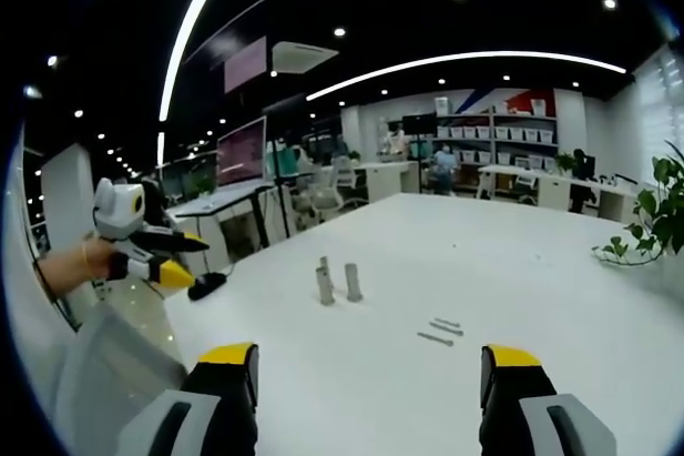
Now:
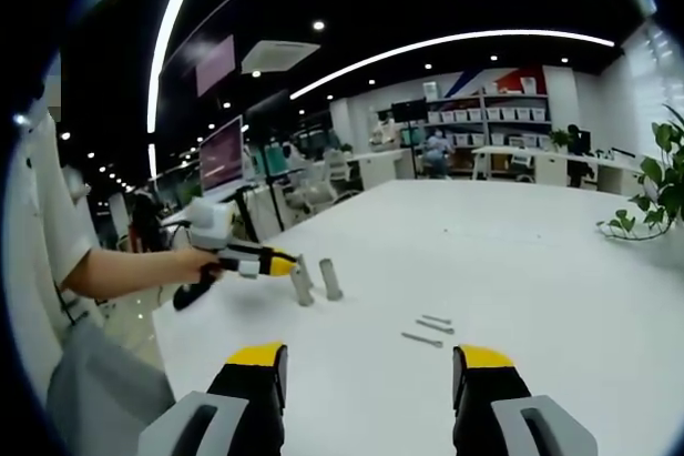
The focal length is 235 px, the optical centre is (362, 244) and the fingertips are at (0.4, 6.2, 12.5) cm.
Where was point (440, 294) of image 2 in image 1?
[450, 302]
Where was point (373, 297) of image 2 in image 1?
[390, 301]
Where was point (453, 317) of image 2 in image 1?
[461, 322]
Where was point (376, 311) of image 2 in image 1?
[393, 313]
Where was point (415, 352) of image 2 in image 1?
[430, 351]
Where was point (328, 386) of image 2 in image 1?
[353, 376]
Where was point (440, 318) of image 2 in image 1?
[450, 321]
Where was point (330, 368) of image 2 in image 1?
[354, 361]
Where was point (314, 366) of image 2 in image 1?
[336, 361]
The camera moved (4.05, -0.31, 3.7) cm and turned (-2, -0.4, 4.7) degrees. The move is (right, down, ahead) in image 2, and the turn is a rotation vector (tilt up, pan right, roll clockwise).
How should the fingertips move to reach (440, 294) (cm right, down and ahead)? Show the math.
Same point in image 1: (450, 302)
Lens distortion: too large to triangulate
Depth ≈ 32.5 cm
Right of the camera ≈ 11.3 cm
Down from the camera ≈ 7.3 cm
Offset = (right, down, depth) − fingertips = (11.3, 7.3, 32.5) − (0.4, 6.2, 12.5) = (10.9, 1.1, 20.0) cm
Would closing now pinch that exact spot? no
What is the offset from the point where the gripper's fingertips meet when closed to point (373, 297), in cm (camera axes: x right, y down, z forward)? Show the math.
Same point in image 1: (390, 301)
Lens distortion: small
Without the rotation = (390, 301) rotated by (2, 0.4, -4.7) degrees = (396, 290)
Shift in x = 396 − 373 = 23 px
Pixels from centre = 396 − 362 = 34 px
Depth = (focal length × move right − pixels from centre × move ahead) / shift = (235 × 4.05 − 34 × 3.7) / 23 = (951.75 − 125.8) / 23 = 825.95 / 23 = 35.9 cm
Right of the camera ≈ 1.6 cm
Down from the camera ≈ 8.3 cm
Offset = (right, down, depth) − fingertips = (1.6, 8.3, 35.9) − (0.4, 6.2, 12.5) = (1.2, 2.1, 23.4) cm
Would closing now pinch that exact spot? no
